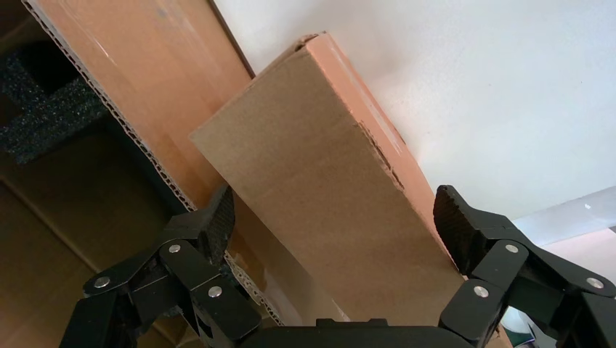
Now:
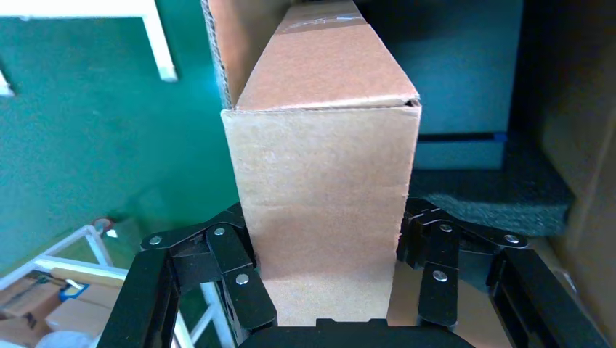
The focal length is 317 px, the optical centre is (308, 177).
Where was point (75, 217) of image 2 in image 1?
out of view
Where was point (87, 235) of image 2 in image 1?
out of view
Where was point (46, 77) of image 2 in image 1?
out of view
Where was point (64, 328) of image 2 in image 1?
out of view
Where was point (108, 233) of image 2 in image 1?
out of view
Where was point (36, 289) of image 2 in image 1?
out of view
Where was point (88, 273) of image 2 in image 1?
out of view
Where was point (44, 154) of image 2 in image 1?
out of view
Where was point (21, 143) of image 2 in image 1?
out of view
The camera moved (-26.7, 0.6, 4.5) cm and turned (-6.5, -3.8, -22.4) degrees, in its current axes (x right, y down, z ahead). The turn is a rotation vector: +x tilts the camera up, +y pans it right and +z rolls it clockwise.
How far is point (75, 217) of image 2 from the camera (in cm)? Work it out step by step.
Same point in image 1: out of view, so can't triangulate
Depth by eye ≈ 165.0 cm
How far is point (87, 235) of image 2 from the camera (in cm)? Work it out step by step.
Same point in image 1: out of view, so can't triangulate
Depth by eye ≈ 142.9 cm
